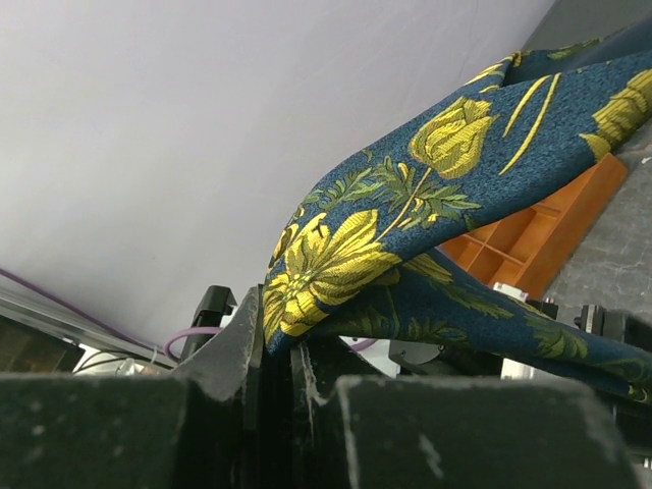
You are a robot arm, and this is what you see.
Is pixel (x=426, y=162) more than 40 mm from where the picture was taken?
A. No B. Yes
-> B. Yes
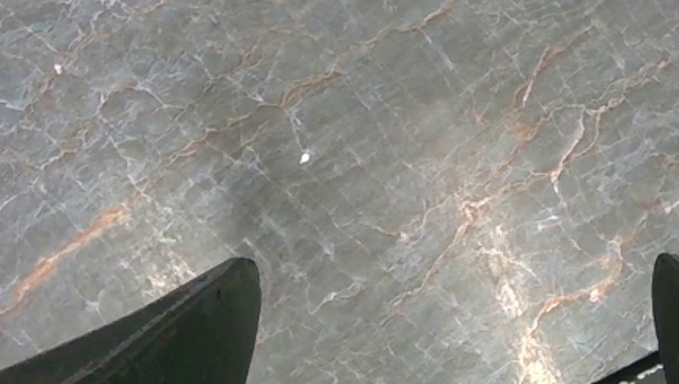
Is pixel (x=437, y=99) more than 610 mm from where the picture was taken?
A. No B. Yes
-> A. No
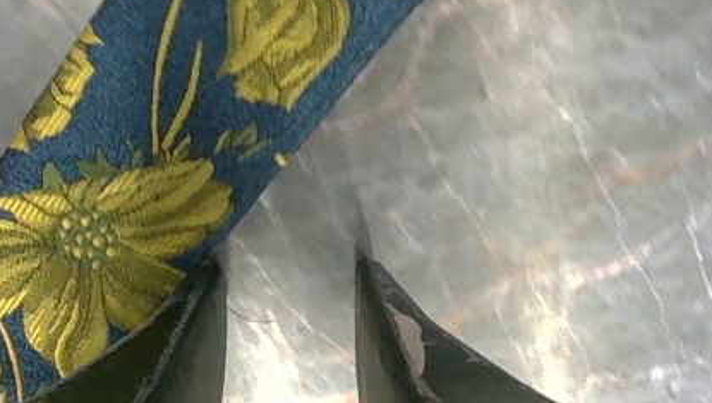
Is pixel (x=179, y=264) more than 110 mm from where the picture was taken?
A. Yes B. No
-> A. Yes
